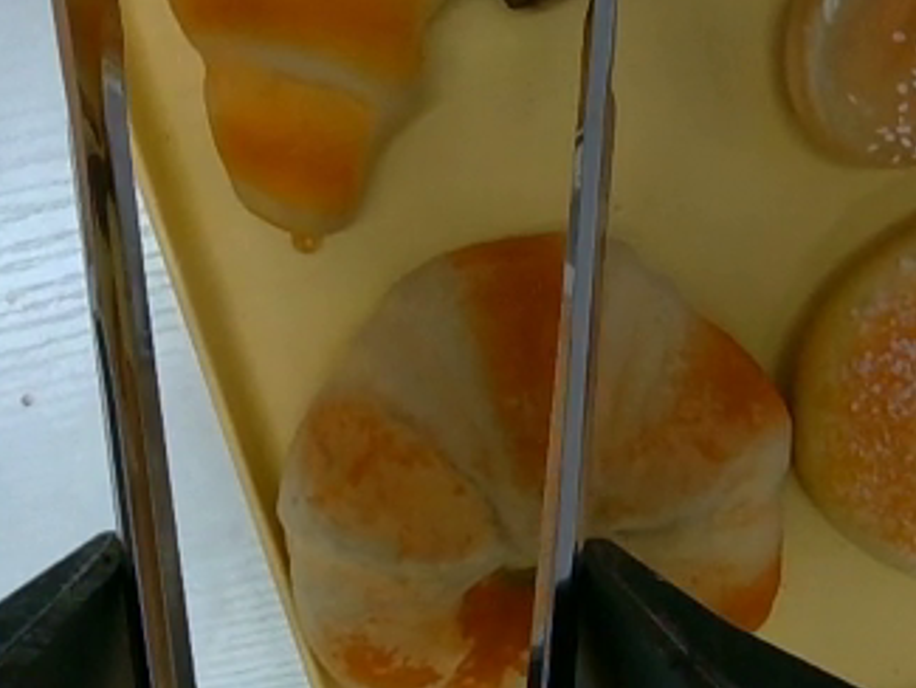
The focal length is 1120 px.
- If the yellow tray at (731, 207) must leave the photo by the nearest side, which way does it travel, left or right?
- Right
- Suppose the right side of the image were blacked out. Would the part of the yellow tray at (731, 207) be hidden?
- Yes
